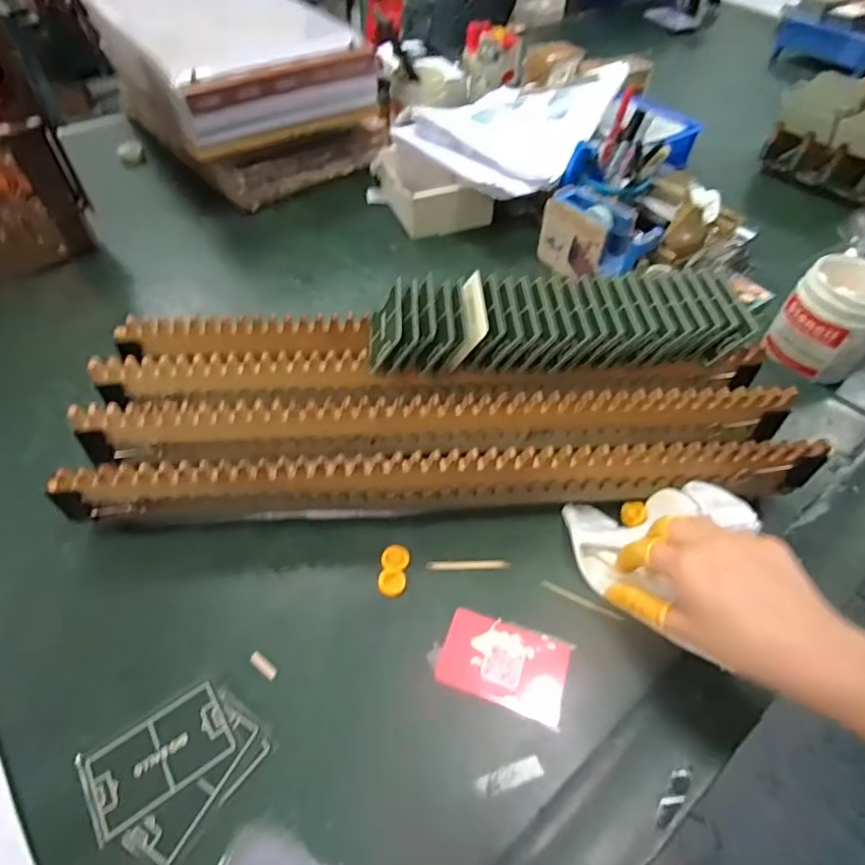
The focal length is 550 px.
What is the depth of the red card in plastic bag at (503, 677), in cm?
39.0
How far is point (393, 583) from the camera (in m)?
0.419
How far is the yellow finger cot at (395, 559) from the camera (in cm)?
43.4
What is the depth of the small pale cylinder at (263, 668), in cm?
38.3
